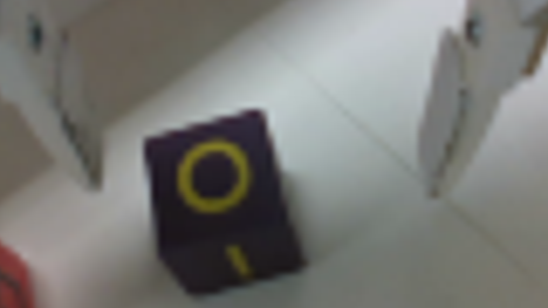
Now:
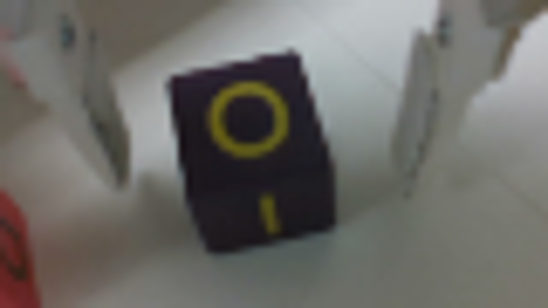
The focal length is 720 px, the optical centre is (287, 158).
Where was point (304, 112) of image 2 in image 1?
[265, 168]
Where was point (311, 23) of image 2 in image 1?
[286, 72]
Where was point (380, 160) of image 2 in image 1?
[347, 202]
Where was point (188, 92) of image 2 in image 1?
[160, 152]
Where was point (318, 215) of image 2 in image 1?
[285, 258]
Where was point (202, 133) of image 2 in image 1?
[173, 190]
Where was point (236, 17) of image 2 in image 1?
[217, 69]
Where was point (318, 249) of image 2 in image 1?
[290, 288]
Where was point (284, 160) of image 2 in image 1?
[245, 213]
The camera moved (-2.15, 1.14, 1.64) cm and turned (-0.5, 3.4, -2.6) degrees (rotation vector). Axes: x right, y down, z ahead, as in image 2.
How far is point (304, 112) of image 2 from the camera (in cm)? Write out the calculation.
Same point in image 1: (265, 168)
Lens distortion: small
Without the rotation = (265, 168) rotated by (0.5, -3.4, 2.6) degrees = (222, 160)
Disparity in x = 222 - 304 = -82 px
Pixels from centre = 222 - 287 = -65 px
Depth = (focal length * move right - pixels from centre * move ahead) / disparity = (720 * (-2.15) - (-65) * 1.64) / (-82) = (-1548 - (-106.6)) / (-82) = -1441.4 / (-82) = 17.6 cm
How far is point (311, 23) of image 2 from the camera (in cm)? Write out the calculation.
Same point in image 1: (286, 72)
Lens distortion: small
Without the rotation = (286, 72) rotated by (0.5, -3.4, 2.6) degrees = (247, 65)
Disparity in x = 247 - 311 = -64 px
Pixels from centre = 247 - 287 = -40 px
Depth = (focal length * move right - pixels from centre * move ahead) / disparity = (720 * (-2.15) - (-40) * 1.64) / (-64) = (-1548 - (-65.6)) / (-64) = -1482.4 / (-64) = 23.2 cm
